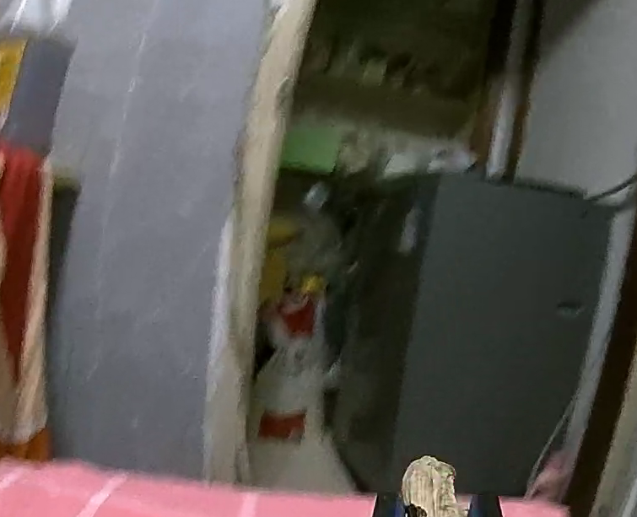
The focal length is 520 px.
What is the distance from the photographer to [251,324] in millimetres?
703

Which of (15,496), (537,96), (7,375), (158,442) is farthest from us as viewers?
(537,96)

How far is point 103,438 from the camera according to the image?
2.146 feet

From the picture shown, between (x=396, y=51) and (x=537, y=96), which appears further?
(x=396, y=51)

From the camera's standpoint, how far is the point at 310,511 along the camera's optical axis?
1.165ft

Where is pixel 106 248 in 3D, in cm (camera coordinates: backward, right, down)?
(-63.9, -27.6, -2.5)

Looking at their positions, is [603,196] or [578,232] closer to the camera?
[578,232]

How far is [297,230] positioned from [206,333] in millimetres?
1049

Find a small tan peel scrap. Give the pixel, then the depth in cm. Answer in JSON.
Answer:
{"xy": [433, 506], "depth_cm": 10.6}

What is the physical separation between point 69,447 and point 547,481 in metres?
1.053

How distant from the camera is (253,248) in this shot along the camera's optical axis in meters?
0.681

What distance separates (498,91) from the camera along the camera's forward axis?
6.209ft

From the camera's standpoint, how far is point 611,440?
2.654ft

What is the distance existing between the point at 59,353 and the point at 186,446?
0.730 ft

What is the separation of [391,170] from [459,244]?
0.890 m

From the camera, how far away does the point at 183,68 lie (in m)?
0.633

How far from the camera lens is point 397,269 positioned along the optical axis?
3.935 feet

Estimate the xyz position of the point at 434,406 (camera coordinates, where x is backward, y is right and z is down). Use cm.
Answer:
(-109.1, 25.3, 32.5)
